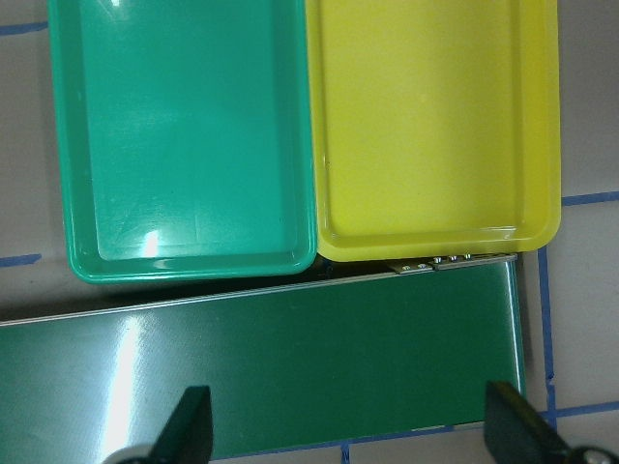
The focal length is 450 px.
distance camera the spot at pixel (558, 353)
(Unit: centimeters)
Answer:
50 cm.
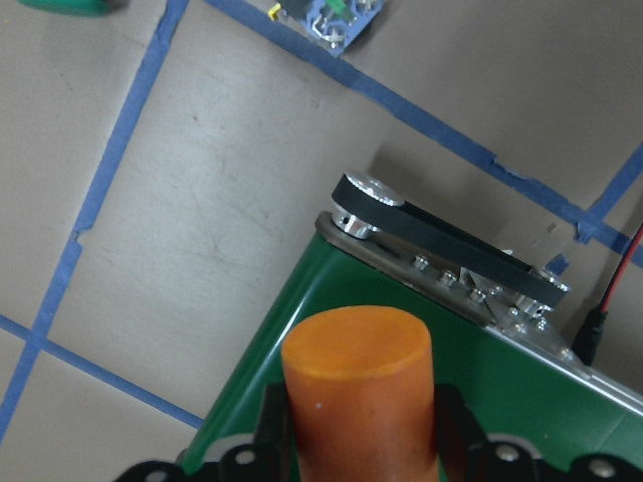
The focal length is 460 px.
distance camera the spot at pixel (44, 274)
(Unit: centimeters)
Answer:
29 cm.
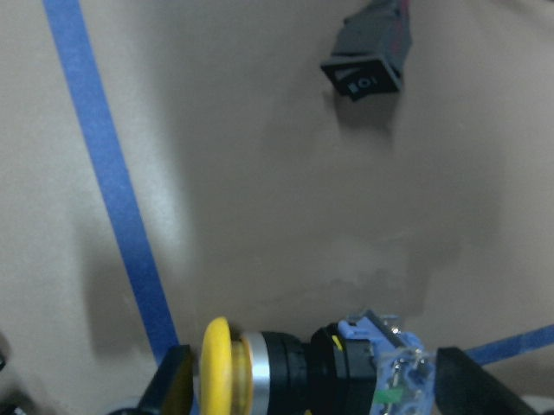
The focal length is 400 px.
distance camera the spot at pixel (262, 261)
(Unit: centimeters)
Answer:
16 cm.
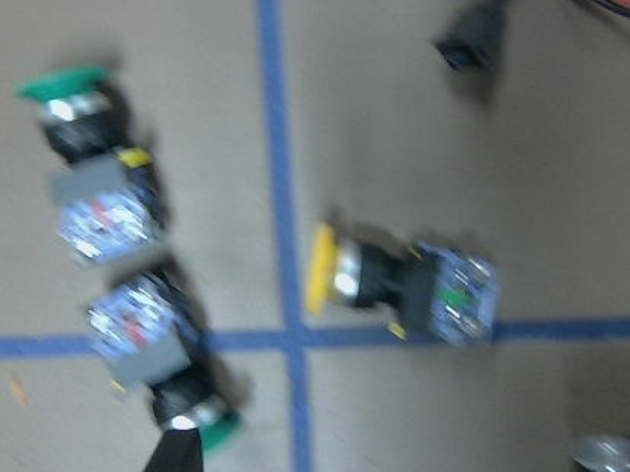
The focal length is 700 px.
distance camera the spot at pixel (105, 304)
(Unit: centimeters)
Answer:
31 cm.
